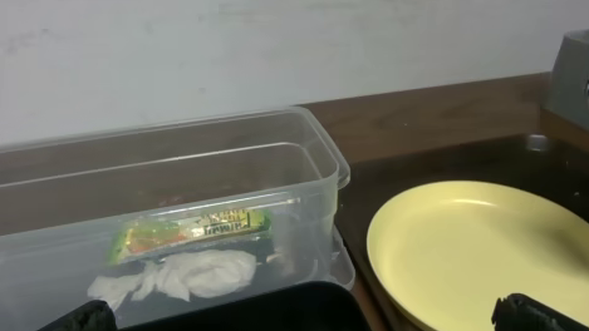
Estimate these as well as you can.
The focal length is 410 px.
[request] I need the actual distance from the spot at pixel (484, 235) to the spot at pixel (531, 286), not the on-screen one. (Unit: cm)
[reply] ~6.0 centimetres
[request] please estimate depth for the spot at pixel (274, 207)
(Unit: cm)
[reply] ~25.4 centimetres
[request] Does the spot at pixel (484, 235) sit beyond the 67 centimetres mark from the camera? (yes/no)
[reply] no
